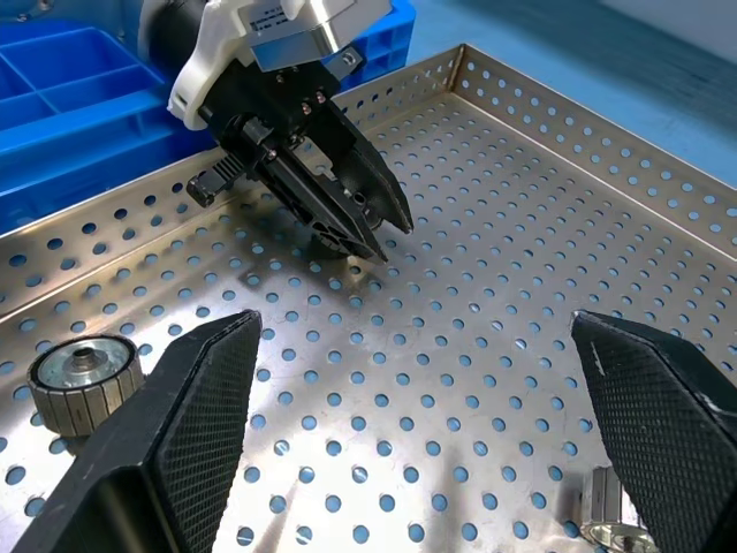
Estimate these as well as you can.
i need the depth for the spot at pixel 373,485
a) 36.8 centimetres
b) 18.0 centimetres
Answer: b
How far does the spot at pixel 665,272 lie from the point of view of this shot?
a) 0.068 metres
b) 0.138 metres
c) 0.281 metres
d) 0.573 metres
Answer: c
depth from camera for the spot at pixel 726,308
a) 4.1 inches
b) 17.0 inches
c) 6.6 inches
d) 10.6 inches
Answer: d
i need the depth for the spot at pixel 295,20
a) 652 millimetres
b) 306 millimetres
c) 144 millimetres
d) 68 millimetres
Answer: c
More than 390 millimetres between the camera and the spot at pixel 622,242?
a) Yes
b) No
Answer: b
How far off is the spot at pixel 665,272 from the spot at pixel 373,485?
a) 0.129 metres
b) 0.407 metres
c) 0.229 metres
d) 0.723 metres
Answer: c
